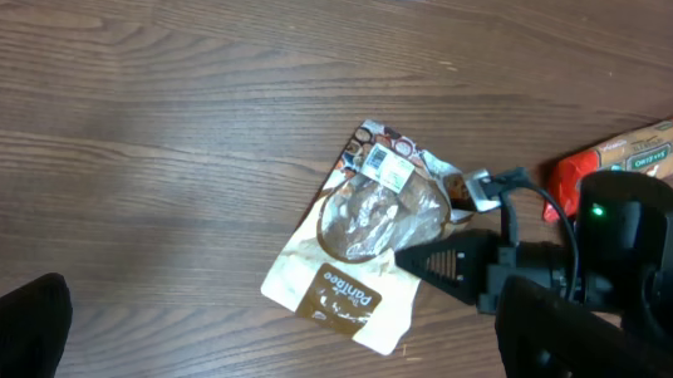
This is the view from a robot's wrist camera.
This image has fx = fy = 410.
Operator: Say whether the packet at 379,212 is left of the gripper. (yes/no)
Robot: no
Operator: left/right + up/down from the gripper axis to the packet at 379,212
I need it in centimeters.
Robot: 12.0 to the right, 20.4 down
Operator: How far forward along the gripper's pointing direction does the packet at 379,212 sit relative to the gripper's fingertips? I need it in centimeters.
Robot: 33.2
